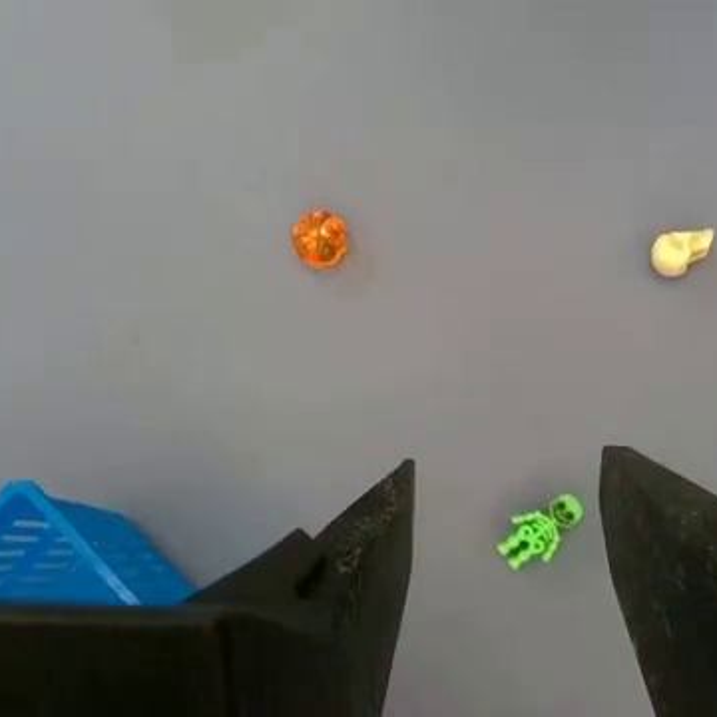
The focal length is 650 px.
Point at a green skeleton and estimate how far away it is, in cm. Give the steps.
Position in the image: (534, 538)
Endpoints: (500, 553), (583, 515)
Apparent size = √((583 - 500)² + (553 - 515)²) = 91 px
Actual size ≈ 3.4 cm
Distance from the camera = focal length × actual size / apparent size = 650 × 3.4 / 91 = 24.3 cm
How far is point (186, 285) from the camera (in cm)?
28.2
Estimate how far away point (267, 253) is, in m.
0.278
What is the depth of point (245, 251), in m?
0.280
